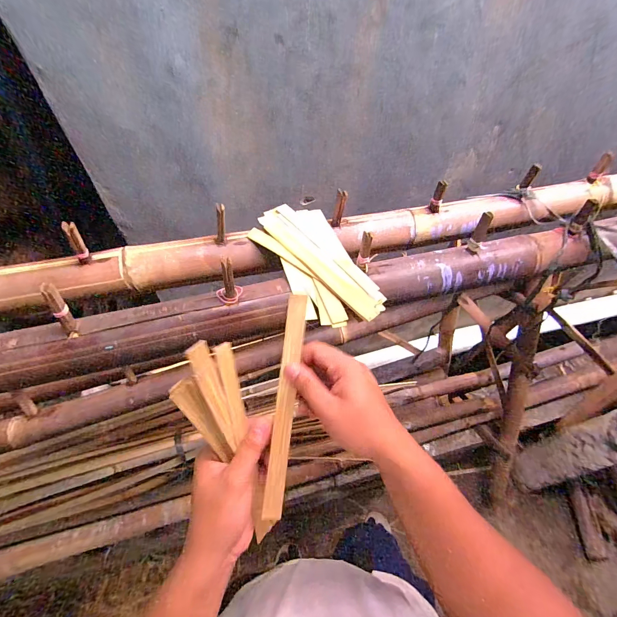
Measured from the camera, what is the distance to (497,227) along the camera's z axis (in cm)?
60.5

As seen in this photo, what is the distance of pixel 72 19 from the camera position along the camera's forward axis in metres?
0.435

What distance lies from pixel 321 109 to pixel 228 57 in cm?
18.3

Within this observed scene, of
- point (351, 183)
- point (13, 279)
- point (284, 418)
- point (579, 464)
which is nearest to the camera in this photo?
point (284, 418)

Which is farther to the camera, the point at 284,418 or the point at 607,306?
the point at 607,306

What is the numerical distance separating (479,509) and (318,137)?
1597 millimetres

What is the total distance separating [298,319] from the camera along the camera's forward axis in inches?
13.54

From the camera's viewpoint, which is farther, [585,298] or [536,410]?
[585,298]

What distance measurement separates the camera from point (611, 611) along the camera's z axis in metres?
1.251

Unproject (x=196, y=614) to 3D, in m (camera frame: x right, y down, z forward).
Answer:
(-0.100, 0.273, 0.289)

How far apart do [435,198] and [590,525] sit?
1.581m

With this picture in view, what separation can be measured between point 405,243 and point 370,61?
321 millimetres

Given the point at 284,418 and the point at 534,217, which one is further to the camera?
the point at 534,217

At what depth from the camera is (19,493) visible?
909mm

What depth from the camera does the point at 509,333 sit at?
100.8cm

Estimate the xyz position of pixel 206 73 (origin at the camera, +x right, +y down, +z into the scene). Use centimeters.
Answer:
(-16.3, -37.4, 51.5)

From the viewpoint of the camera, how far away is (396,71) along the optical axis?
1.909ft

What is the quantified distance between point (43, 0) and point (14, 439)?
719 millimetres

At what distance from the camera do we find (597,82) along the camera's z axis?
27.39 inches

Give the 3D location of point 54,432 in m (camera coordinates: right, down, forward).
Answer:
(-0.525, 0.258, 0.672)

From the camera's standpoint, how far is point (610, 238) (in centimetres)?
50.0

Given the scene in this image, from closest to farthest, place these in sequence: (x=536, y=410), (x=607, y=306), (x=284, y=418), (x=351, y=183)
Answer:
(x=284, y=418) < (x=351, y=183) < (x=536, y=410) < (x=607, y=306)

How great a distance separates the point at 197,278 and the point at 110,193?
31.4 cm
